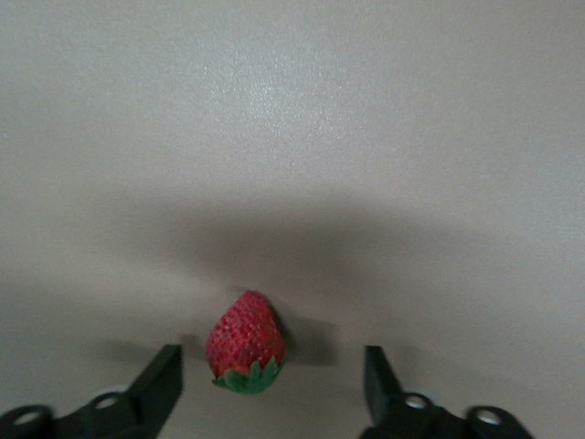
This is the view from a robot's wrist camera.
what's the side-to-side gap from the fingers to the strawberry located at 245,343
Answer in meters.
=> left 0.009
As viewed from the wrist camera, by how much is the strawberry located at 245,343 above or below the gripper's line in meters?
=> up 0.019
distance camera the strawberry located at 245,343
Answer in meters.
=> 0.135
